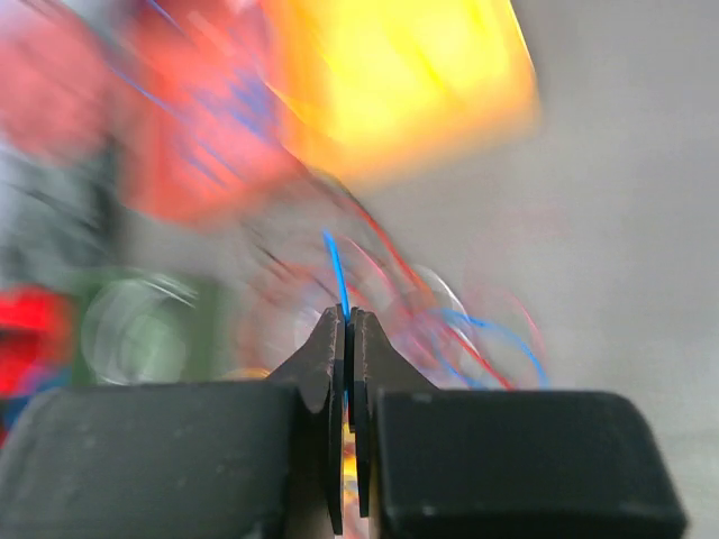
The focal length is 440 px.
Seen from the camera, pixel (388, 185) lies at a depth of 36.6cm.
From where the picture was taken, pixel (404, 26) is about 38.4cm away.
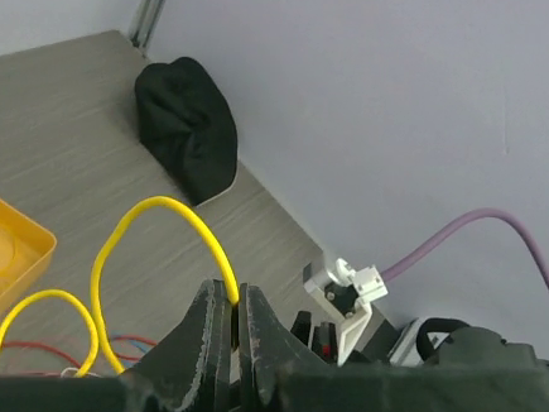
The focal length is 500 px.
Seen from the camera, pixel (145, 72) lies at a depth of 75.3cm.
From where the picture was taken, pixel (307, 325) is about 39.7cm away.
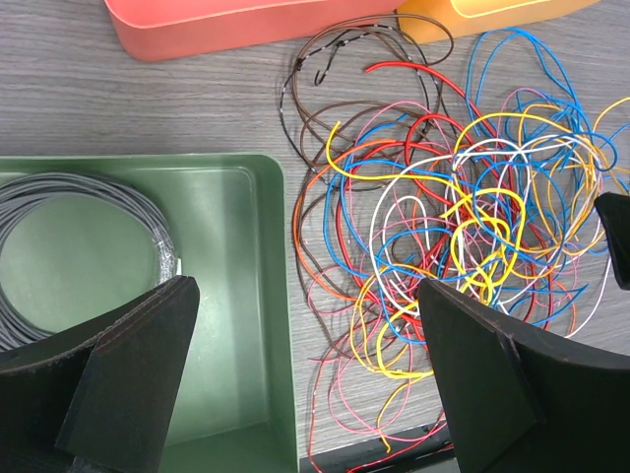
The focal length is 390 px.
Seen from the camera, pixel (439, 361) lies at a depth of 12.6cm.
From where the picture was taken, pixel (10, 359) is about 7.0cm away.
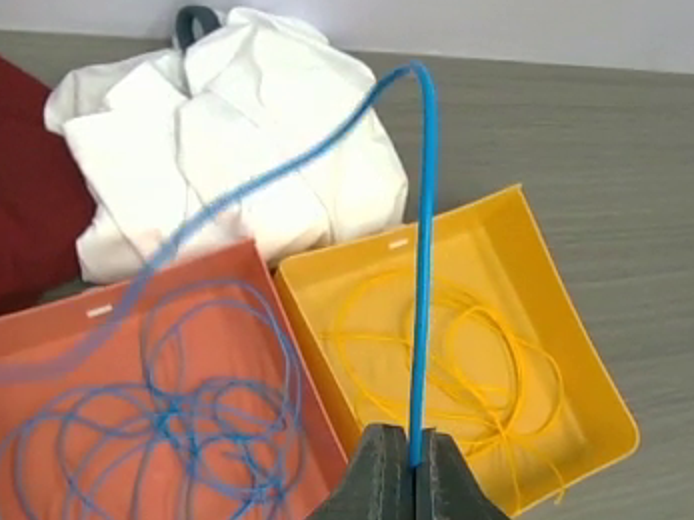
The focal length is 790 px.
Seen from the camera, pixel (193, 493) lies at a depth of 46.3cm.
From where the picture was taken, pixel (467, 89) is about 64.0cm away.
